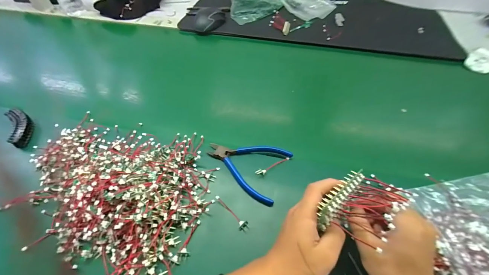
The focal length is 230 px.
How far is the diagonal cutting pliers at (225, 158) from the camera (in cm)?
39.6
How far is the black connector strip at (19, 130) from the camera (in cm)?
44.4
